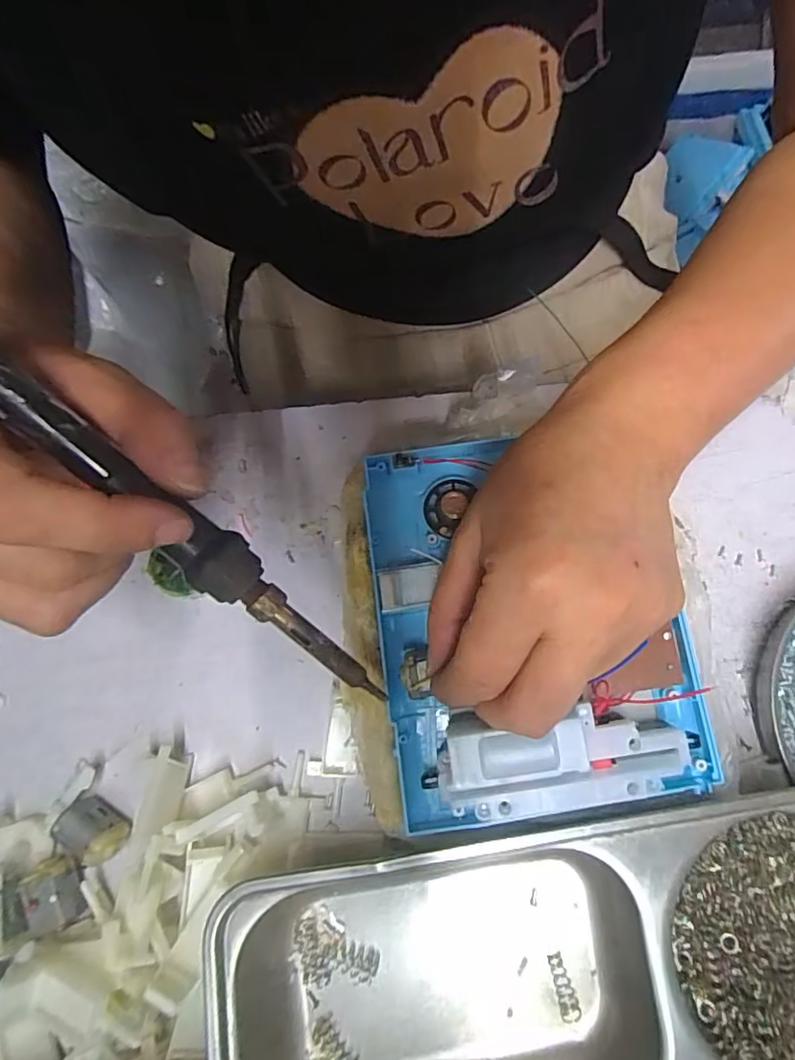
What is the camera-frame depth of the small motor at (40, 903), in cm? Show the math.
Edges: (2, 904), (88, 904)
Physical span across the line of sight ≈ 3.7 cm
Span in pixels = 88 − 2 = 86 px
Focal length ≈ 550 px
Depth = focal length × physical span / span in pixels = 550 × 3.7 / 86 = 23.7 cm
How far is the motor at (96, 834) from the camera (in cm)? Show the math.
Edges: (63, 809), (119, 851)
Physical span across the line of sight ≈ 3.1 cm
Span in pixels = √((119 − 63)² + (851 − 809)²) = 70 px
Depth = focal length × physical span / span in pixels = 550 × 3.1 / 70 = 24.4 cm
